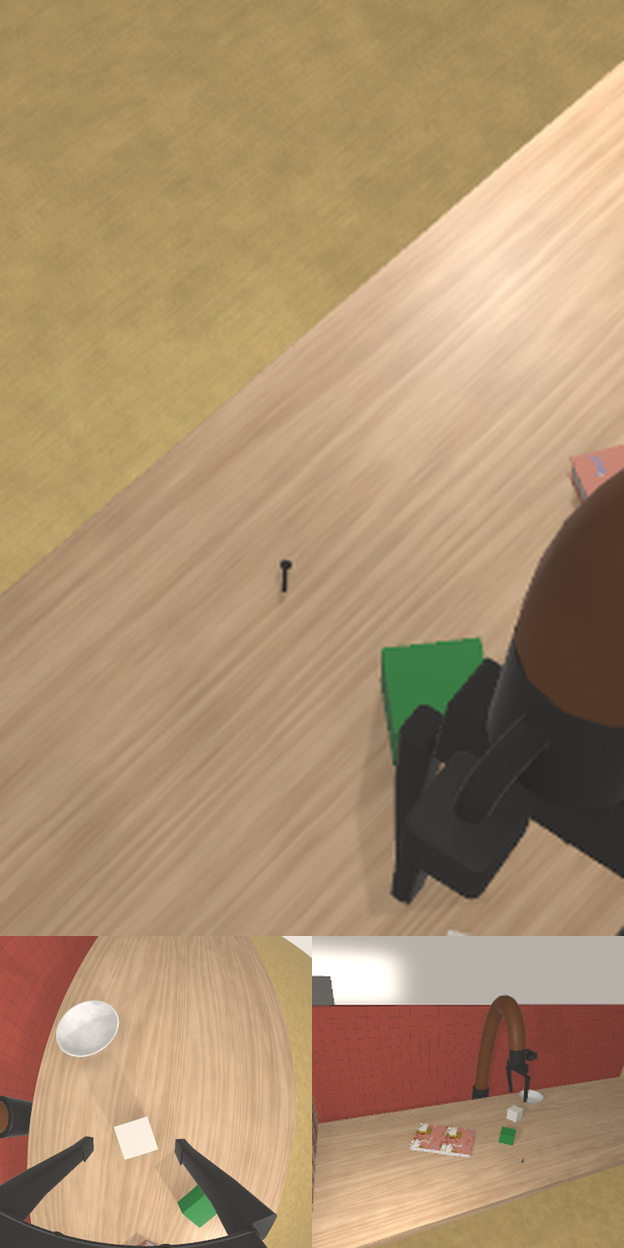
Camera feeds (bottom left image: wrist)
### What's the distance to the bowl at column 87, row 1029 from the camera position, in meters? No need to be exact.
It's about 0.29 m away.

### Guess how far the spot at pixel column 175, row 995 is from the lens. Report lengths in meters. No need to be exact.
The spot at pixel column 175, row 995 sits about 0.32 m away.

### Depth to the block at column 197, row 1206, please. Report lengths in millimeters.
Estimated at 218 mm.

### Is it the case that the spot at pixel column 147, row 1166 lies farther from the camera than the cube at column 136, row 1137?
Yes

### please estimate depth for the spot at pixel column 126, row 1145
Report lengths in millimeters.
218 mm from the camera.

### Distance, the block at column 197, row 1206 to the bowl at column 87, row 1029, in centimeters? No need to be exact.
I'd say 37 cm.

